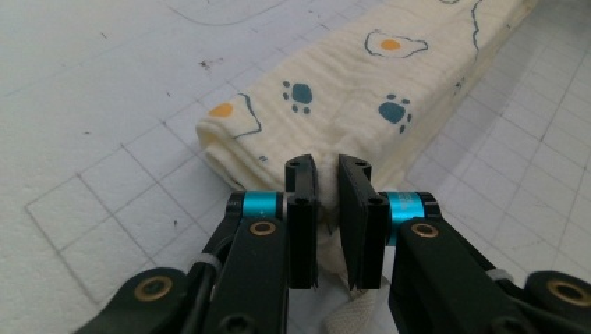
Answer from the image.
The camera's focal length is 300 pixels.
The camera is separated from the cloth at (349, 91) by 12 centimetres.
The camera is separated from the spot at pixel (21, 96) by 13 centimetres.
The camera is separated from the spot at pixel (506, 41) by 21 centimetres.
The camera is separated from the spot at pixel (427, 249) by 6 centimetres.
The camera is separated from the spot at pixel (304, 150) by 10 centimetres.
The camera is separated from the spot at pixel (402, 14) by 17 centimetres.
